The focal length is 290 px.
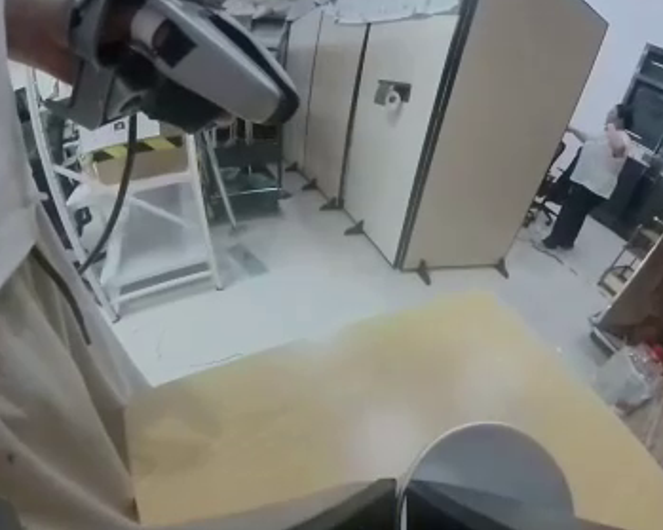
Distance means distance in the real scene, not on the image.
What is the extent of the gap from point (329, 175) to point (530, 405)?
2475mm

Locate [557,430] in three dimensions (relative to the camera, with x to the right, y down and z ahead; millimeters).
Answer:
(292, 207, 256)

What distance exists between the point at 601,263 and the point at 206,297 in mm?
3793

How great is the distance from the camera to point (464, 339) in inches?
15.34

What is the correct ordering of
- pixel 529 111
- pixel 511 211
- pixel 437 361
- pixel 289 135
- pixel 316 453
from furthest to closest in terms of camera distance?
pixel 289 135
pixel 511 211
pixel 529 111
pixel 437 361
pixel 316 453

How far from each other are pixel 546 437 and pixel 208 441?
15.99 inches

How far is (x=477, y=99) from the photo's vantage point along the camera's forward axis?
1.247 m

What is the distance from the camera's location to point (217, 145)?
6.820 feet

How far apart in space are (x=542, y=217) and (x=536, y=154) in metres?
2.199

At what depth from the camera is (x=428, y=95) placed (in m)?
1.311

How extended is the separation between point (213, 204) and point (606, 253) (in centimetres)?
427.5

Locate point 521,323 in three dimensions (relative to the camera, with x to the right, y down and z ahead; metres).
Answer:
(0.331, 0.092, 0.424)

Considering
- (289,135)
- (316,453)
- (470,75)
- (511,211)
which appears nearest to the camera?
(316,453)

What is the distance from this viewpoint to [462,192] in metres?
1.553

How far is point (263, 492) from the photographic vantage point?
219 mm

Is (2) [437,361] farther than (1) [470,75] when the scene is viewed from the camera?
No

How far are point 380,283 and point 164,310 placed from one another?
1.207 m

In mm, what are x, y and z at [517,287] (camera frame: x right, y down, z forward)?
(1335, 113, 1802)

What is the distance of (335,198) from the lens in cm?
250.8

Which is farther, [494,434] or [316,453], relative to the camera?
[316,453]

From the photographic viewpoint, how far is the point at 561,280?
1.984m

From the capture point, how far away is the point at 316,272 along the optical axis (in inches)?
69.74

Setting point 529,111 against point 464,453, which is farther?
point 529,111
